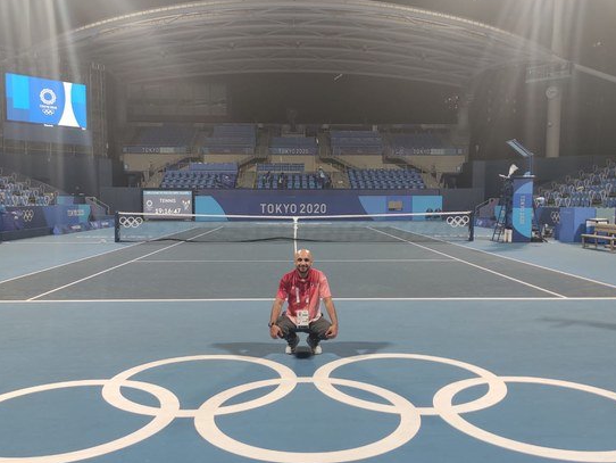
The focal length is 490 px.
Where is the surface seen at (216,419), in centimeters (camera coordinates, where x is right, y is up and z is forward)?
(-80, -163, 419)

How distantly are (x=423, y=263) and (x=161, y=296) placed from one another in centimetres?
845

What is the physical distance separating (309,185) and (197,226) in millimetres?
12715

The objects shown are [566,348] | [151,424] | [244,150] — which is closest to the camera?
[151,424]

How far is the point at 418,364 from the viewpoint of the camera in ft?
18.3

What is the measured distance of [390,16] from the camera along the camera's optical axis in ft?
121

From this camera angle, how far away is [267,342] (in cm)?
654

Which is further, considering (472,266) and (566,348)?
(472,266)

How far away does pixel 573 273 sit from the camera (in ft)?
42.7

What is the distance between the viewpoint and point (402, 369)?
5444 millimetres

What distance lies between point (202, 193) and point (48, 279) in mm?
28820

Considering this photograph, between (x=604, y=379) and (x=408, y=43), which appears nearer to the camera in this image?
(x=604, y=379)

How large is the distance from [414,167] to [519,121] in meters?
12.4

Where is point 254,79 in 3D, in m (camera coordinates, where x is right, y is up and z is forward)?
(-5.95, 16.72, 53.69)

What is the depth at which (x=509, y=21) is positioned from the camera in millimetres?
37087

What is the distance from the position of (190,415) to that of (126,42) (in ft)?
143

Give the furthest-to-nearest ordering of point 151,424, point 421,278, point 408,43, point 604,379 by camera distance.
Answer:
point 408,43 > point 421,278 > point 604,379 > point 151,424

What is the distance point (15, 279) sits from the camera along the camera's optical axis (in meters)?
12.0

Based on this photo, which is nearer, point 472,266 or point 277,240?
point 472,266

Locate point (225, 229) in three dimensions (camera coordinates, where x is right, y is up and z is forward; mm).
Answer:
(-5594, 146, 32896)

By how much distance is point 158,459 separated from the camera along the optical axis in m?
3.55

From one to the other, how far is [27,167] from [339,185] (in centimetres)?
2751

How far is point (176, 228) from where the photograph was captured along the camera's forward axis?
33957 millimetres
